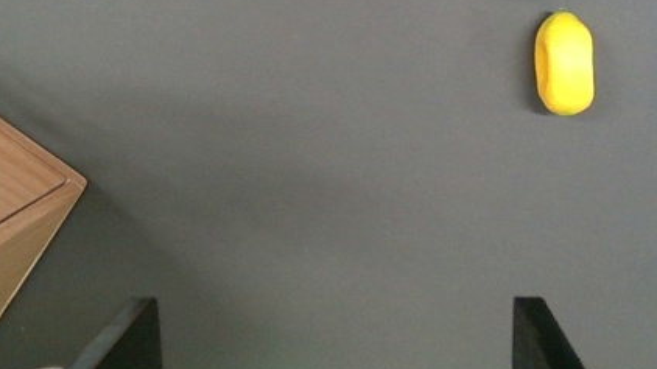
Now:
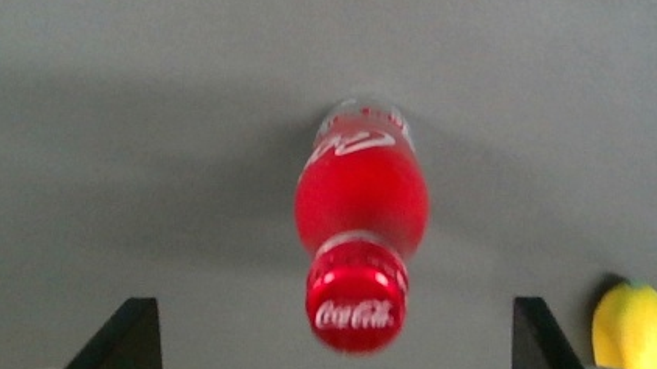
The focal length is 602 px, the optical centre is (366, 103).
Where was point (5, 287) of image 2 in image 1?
[143, 10]
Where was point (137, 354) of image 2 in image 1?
on the gripper
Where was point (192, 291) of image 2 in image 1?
[264, 16]
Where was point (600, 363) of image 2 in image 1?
[535, 71]
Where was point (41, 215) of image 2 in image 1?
out of view
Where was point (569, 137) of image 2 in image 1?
out of view
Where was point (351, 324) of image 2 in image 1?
out of view
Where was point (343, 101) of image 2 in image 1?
out of view
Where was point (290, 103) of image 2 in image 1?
out of view
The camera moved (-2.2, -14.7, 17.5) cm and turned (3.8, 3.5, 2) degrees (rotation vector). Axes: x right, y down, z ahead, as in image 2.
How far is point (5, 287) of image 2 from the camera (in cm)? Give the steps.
Match in image 1: (143, 10)
Lens distortion: small
With the camera's turn undone = (143, 10) rotated by (-3.8, -3.5, -2) degrees = (100, 57)
Parallax in y = 57 − 287 = -230 px
Pixels from centre = 57 − 103 = -46 px
Depth = (focal length × move down − pixels from centre × move ahead) ÷ parallax = (602 × (-14.7) − (-46) × 17.5) ÷ (-230) = (-8849.4 − (-805)) ÷ (-230) = -8044.4 ÷ (-230) = 35.0 cm
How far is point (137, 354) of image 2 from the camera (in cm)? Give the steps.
Match in image 1: it moves with the camera, so can't triangulate
Estimated depth ≈ 12.8 cm
